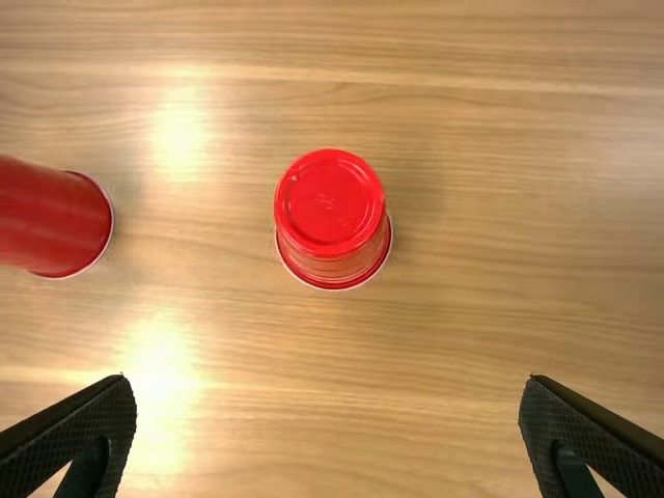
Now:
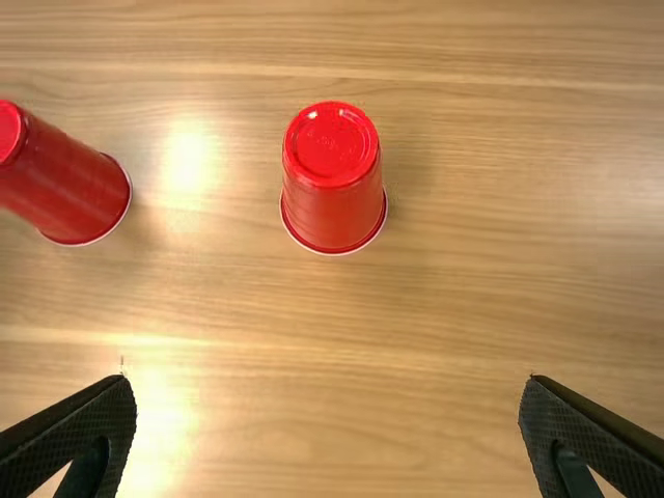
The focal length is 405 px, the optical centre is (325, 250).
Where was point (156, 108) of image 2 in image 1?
[135, 119]
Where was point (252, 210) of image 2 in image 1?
[245, 238]
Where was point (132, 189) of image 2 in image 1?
[114, 214]
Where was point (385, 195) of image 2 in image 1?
[390, 224]
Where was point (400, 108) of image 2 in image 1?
[409, 119]
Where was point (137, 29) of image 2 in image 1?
[109, 22]
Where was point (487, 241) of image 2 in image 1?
[499, 274]
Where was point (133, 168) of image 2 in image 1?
[113, 191]
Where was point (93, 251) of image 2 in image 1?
[76, 284]
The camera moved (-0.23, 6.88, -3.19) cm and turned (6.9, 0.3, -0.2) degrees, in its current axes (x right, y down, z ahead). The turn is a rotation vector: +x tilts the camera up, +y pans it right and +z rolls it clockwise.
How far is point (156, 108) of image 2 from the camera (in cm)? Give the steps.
Same point in image 1: (135, 119)
Lens distortion: small
With the camera's turn undone = (135, 119) rotated by (-6.9, -0.3, 0.2) degrees = (139, 170)
Disparity in y = 170 - 108 = 62 px
Pixels from centre = 170 - 250 = -80 px
Depth = (focal length * move down - pixels from centre * move ahead) / disparity = (405 * 6.88 - (-80) * (-3.19)) / 62 = (2786.4 - 255.2) / 62 = 2531.2 / 62 = 40.8 cm
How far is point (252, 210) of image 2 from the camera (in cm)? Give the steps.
Same point in image 1: (245, 238)
Lens distortion: small
With the camera's turn undone = (245, 238) rotated by (-6.9, -0.3, 0.2) degrees = (242, 287)
Disparity in y = 287 - 210 = 77 px
Pixels from centre = 287 - 250 = 37 px
Depth = (focal length * move down - pixels from centre * move ahead) / disparity = (405 * 6.88 - 37 * (-3.19)) / 77 = (2786.4 - (-118.03)) / 77 = 2904.43 / 77 = 37.7 cm
